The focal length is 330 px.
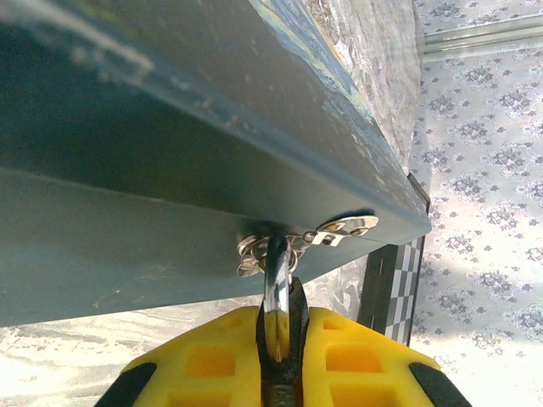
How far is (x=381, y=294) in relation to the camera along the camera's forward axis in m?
0.458

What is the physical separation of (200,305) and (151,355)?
156 millimetres

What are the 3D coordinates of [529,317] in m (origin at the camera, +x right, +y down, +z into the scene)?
(0.441, 0.197, 0.571)

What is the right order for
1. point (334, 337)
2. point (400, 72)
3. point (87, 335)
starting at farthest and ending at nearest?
point (400, 72), point (87, 335), point (334, 337)

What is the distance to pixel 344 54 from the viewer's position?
358 millimetres

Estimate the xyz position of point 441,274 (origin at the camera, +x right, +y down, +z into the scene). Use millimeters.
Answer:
(329, 139, 656)

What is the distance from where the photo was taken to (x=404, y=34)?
533 millimetres

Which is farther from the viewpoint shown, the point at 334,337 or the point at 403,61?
the point at 403,61

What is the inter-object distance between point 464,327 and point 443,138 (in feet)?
1.241

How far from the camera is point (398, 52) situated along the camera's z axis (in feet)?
1.695

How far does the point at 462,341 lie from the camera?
61.7 centimetres

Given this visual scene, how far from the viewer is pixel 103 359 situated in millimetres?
164

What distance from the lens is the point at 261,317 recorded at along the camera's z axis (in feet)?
0.271

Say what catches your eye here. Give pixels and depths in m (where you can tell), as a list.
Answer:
- blue box (127, 170)
- black padlock (299, 327): 0.076 m

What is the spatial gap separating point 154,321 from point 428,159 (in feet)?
2.201

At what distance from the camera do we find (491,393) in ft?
1.910

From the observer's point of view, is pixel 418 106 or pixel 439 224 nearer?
pixel 439 224

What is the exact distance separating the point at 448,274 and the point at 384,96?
0.384 m
